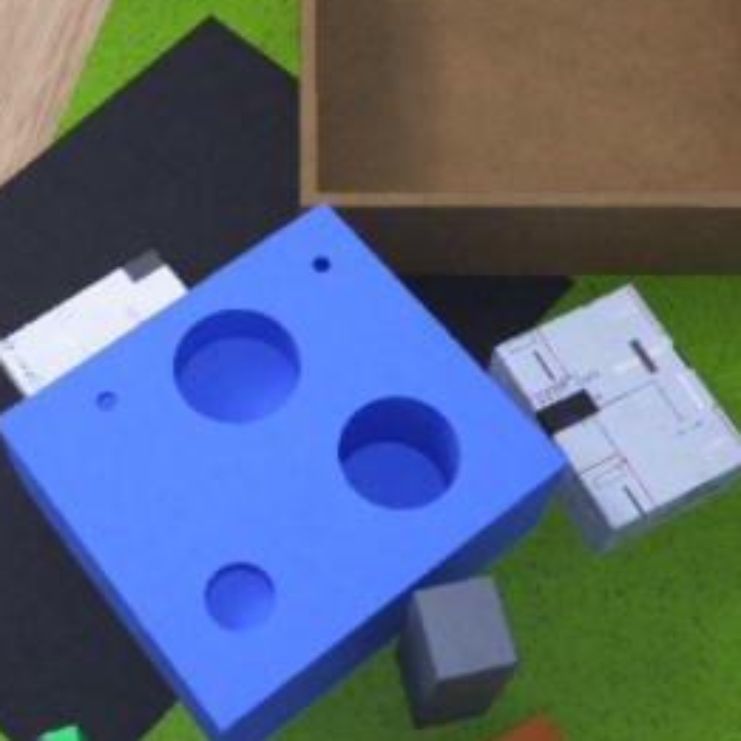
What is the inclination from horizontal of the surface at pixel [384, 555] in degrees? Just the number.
0
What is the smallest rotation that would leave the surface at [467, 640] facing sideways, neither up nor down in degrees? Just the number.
90
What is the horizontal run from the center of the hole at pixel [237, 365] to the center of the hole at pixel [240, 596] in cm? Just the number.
10
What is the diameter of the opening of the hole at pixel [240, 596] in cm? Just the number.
3
